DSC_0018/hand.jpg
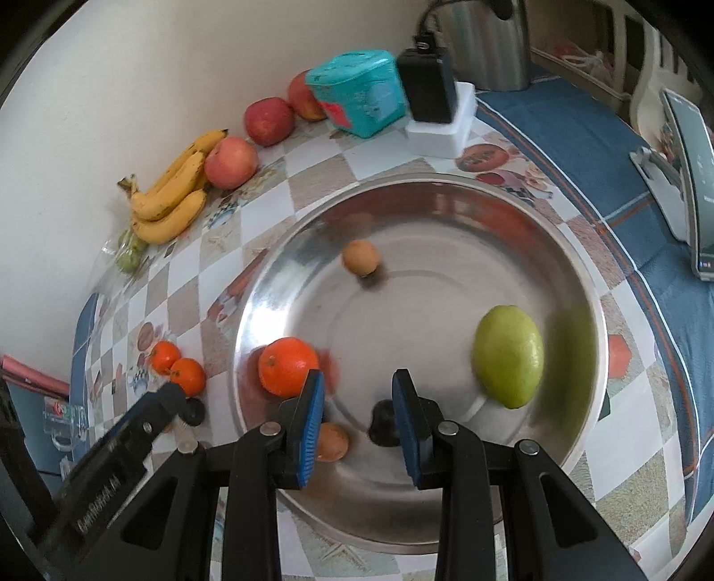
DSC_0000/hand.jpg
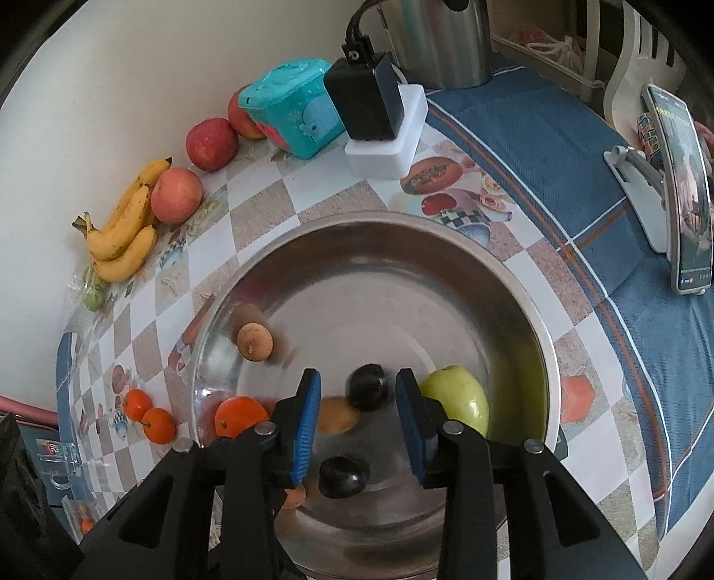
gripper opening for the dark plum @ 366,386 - 2.2cm.
